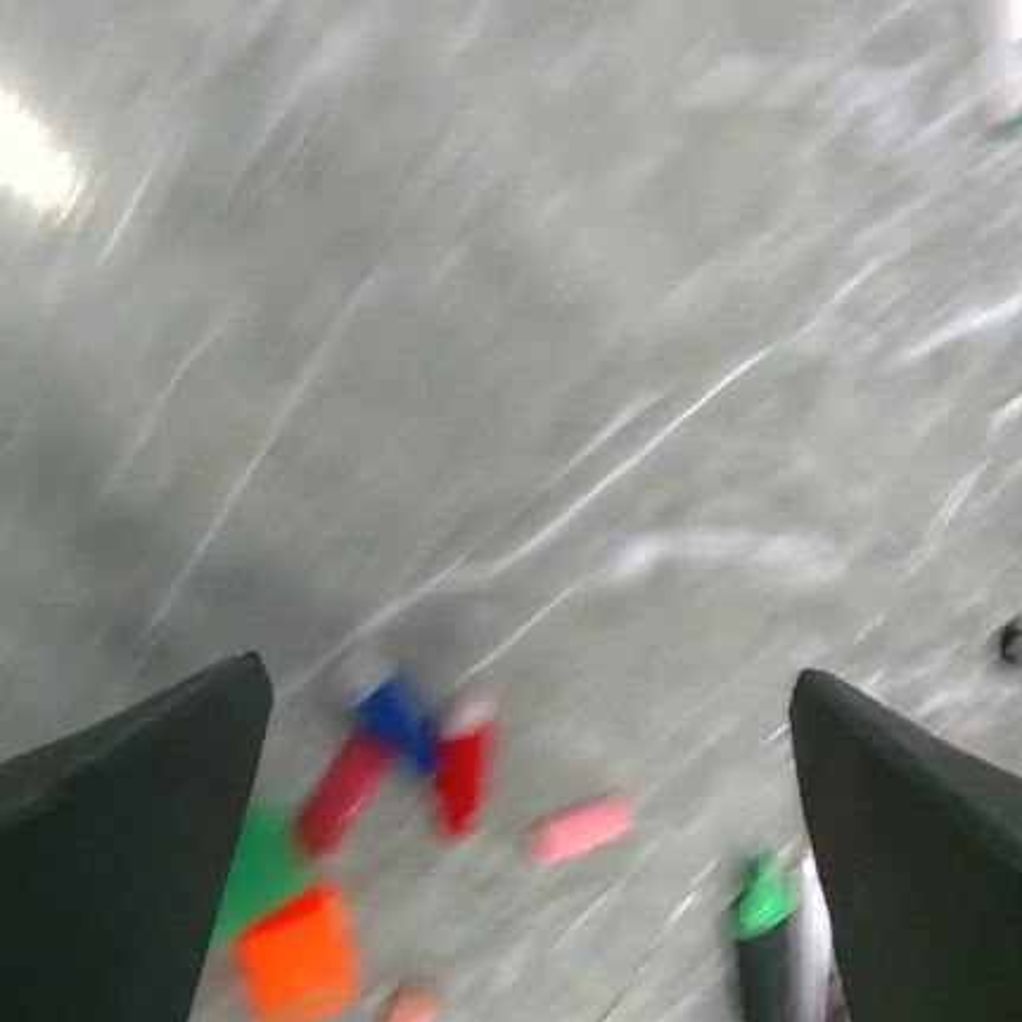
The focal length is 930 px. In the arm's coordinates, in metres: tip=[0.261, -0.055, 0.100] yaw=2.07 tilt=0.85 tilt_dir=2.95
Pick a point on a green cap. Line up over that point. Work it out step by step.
Green cap: pixel (767, 902)
Where the gripper would land: (320, 566)
Error right in the image ~ 0.154 m
Error up in the image ~ -0.144 m
Image right, in the arm's axes = (cos(yaw), sin(yaw)) = (cos(2.07), sin(2.07)) = (-0.479, 0.878)
Image up, in the arm's axes = (-sin(yaw), cos(yaw)) = (-0.878, -0.479)
Move = error right * image right + error up * image up = 0.154 * (-0.479, 0.878) + (-0.144) * (-0.878, -0.479) = (0.053, 0.204) m
New position = tip + move = (0.261, -0.055) + (0.053, 0.204) = (0.314, 0.149) m
Length of the move = sqrt(0.053**2 + 0.204**2) = 0.211 m
Already lined up (within 0.02 m)? 0.211 >= 0.02, so no
